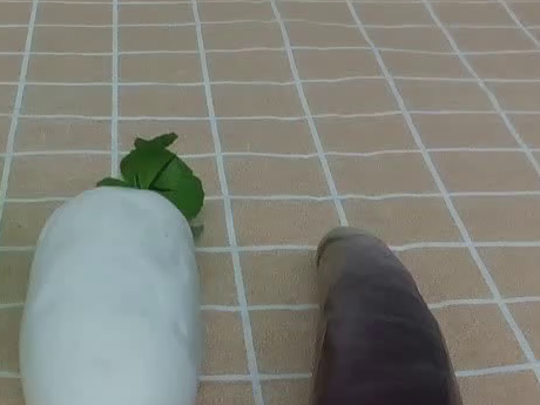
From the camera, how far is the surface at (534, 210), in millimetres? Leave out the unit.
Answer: 472
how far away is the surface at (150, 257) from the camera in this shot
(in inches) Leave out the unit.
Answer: 13.0
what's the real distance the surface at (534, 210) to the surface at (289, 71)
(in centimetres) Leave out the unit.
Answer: 16.9
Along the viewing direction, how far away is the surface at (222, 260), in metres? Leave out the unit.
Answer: 0.421
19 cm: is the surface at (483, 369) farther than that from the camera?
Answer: Yes.
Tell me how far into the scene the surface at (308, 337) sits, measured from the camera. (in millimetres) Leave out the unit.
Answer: 383
